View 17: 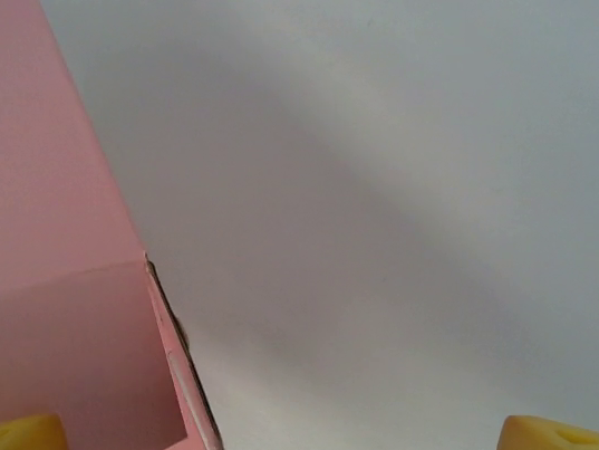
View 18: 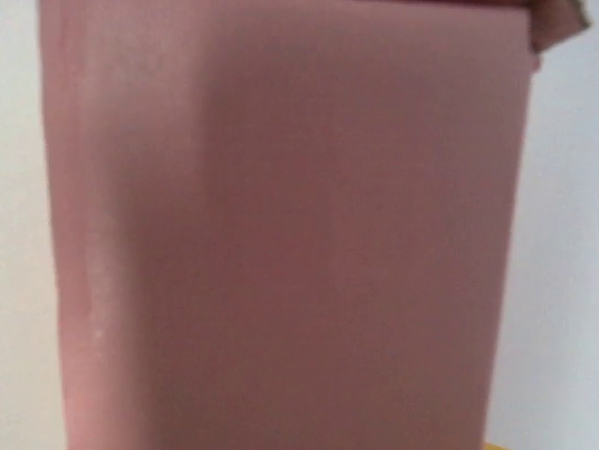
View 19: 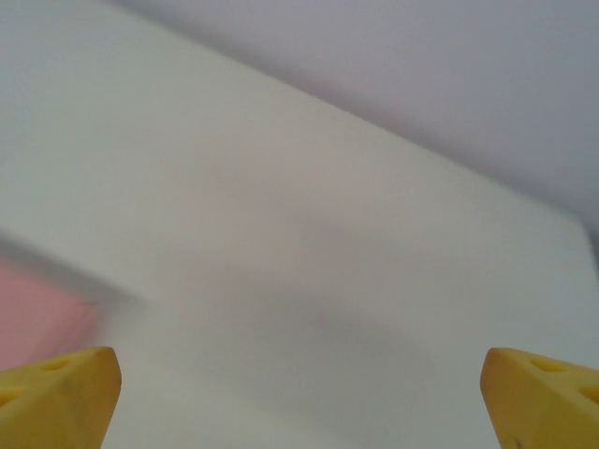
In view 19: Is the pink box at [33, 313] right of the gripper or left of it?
Left.
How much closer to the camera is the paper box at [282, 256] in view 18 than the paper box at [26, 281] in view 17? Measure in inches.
1.9 in.
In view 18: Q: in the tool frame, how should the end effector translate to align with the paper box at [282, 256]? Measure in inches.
Left by 0.0 in, then up by 2.1 in.
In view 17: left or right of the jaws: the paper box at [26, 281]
Left.
